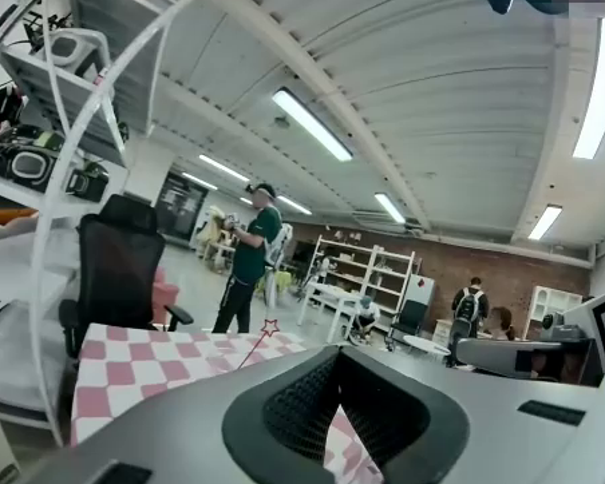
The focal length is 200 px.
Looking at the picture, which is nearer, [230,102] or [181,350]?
[181,350]

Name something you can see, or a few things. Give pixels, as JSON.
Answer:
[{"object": "star stick", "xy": [265, 328]}]

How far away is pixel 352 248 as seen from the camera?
532.4 centimetres

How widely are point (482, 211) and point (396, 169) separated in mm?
1873

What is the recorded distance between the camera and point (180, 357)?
513 millimetres

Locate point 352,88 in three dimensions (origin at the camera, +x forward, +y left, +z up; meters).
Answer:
(1.793, -0.472, 1.625)

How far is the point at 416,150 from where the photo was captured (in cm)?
226.8

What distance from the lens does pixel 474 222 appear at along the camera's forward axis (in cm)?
325.4

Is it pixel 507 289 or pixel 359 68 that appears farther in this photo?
pixel 507 289

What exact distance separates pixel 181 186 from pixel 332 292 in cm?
511.1

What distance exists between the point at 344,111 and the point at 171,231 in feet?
18.59

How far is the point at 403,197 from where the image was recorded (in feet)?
10.80

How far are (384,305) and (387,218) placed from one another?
216.3cm

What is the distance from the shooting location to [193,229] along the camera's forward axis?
19.318 feet

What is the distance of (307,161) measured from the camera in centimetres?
385.7

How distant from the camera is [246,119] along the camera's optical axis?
307.8 centimetres

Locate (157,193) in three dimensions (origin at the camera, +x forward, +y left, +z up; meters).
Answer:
(5.128, 4.069, 1.347)
